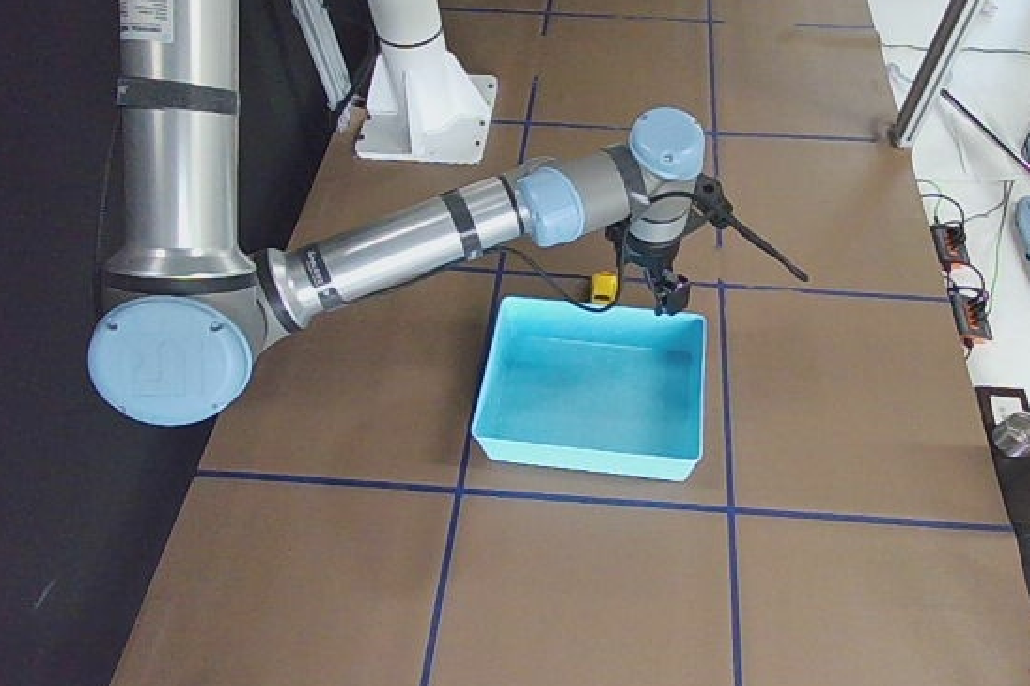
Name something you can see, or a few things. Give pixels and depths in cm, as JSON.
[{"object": "metal cylinder weight", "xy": [1021, 433], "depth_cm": 109.2}]
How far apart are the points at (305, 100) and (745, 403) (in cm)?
113.7
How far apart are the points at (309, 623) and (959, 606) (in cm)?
86.9
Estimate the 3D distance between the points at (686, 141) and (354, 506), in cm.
71.4
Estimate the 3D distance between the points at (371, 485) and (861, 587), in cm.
70.9
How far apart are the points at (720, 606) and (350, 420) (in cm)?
61.5
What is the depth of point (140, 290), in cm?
56.0
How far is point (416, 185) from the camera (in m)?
1.38
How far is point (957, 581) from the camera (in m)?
0.95
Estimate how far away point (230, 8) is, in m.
0.57
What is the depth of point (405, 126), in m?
1.44
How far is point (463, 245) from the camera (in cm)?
78.5
